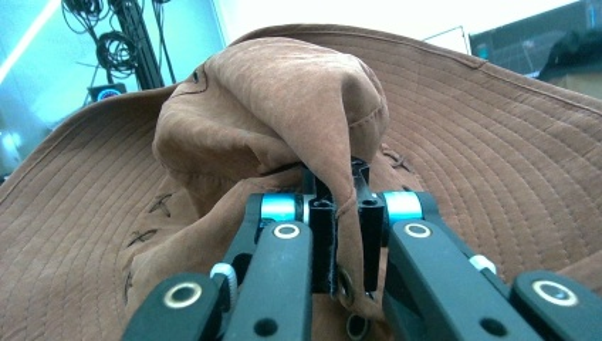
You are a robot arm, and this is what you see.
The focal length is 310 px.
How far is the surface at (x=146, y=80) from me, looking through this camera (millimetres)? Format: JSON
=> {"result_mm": 1355}
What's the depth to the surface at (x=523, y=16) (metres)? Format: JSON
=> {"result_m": 1.440}
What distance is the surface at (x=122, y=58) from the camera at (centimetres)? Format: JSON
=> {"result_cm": 130.0}
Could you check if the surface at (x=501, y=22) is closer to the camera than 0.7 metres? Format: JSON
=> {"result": false}
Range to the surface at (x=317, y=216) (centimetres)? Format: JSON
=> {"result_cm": 8.7}
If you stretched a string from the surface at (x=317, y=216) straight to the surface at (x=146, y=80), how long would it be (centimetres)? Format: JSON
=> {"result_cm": 149.7}
